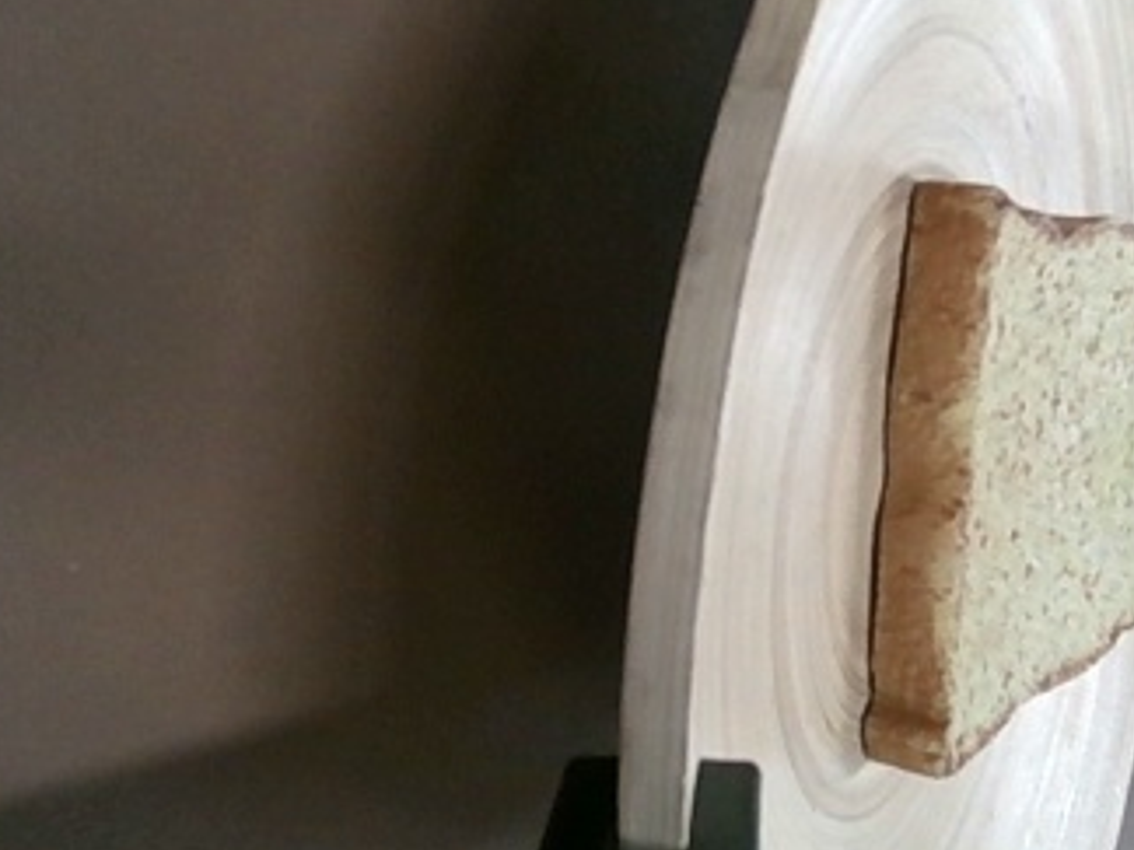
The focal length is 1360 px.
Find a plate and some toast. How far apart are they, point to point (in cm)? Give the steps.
Plate: pixel (820, 435), depth ≈ 20.8 cm
Toast: pixel (1030, 470), depth ≈ 24.1 cm
Difference across the image ≈ 4.0 cm
Depth difference = 24.1 - 20.8 = 3.3 cm
Straight-line distance = √(difference across the image² + depth difference²) = √(4.0² + 3.3²) = 5.2 cm
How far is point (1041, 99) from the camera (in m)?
0.265
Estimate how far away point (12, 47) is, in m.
0.139
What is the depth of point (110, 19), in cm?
14.9
